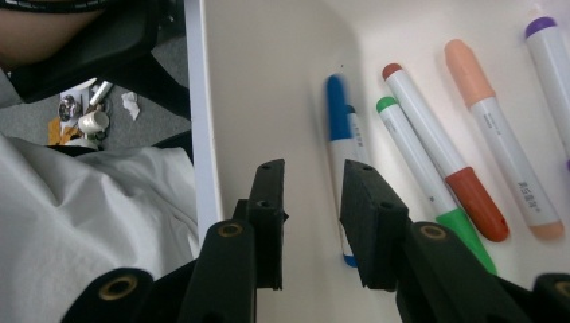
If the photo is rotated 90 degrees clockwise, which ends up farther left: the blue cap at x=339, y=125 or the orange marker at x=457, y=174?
The orange marker

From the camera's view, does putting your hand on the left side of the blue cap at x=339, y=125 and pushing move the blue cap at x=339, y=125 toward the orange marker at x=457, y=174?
Yes

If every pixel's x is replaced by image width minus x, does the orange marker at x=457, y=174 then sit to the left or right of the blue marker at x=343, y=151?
Left

